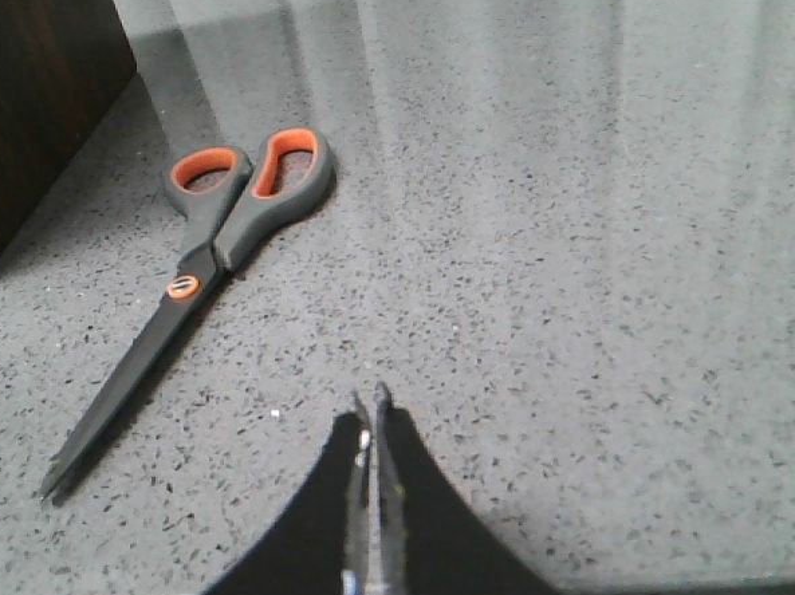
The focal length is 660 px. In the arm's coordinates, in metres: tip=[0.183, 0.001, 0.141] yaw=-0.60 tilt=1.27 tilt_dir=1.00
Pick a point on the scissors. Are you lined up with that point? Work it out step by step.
Scissors: at (211, 245)
Going straight down, the gripper lands at: (400, 581)
Gap right in the image ≈ -0.065 m
Gap up in the image ≈ 0.135 m
Image right, in the arm's axes = (cos(yaw), sin(yaw)) = (cos(-0.60), sin(-0.60)) = (0.825, -0.565)
Image up, in the arm's axes = (-sin(yaw), cos(yaw)) = (0.565, 0.825)
Move = gap right * image right + gap up * image up = -0.065 * (0.825, -0.565) + 0.135 * (0.565, 0.825) = (0.023, 0.148) m
New position = tip + move = (0.183, 0.001) + (0.023, 0.148) = (0.206, 0.149) m
Distance to move = sqrt(0.023^2 + 0.148^2) = 0.150 m
Lined up (within 0.02 m)? 0.150 >= 0.02, so no
